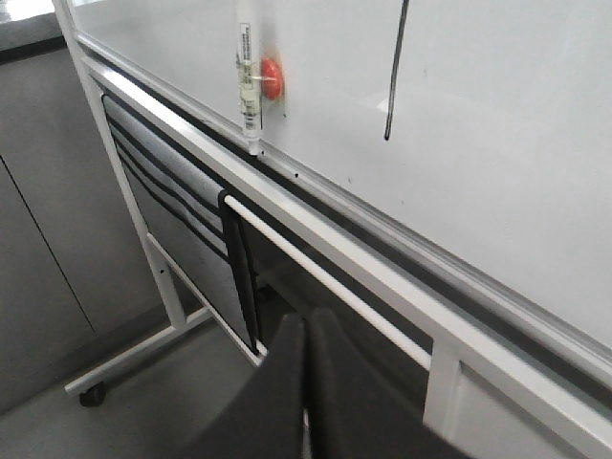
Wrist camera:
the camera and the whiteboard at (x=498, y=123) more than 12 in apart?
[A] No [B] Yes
A
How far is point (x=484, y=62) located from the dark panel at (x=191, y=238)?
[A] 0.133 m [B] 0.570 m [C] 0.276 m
B
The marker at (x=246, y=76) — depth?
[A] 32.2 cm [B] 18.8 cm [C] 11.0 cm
A
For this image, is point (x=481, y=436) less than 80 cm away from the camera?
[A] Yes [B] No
A
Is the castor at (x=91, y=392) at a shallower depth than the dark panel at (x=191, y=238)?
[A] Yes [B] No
B
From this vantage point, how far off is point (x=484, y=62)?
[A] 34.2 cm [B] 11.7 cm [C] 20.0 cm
C
